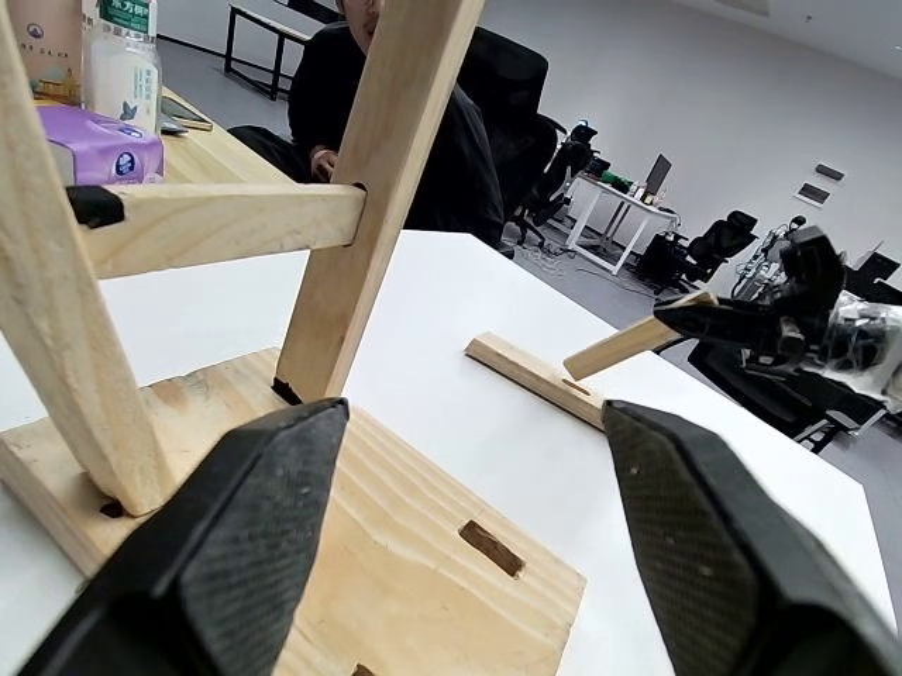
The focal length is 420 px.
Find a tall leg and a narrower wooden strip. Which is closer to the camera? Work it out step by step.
Tall leg: at (420, 42), depth: about 16.8 cm
Narrower wooden strip: at (179, 226), depth: about 13.5 cm
Compare the depths: 13.5 < 16.8
Answer: narrower wooden strip
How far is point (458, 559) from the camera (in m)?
0.209
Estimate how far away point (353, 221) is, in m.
0.195
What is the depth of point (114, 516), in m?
0.164
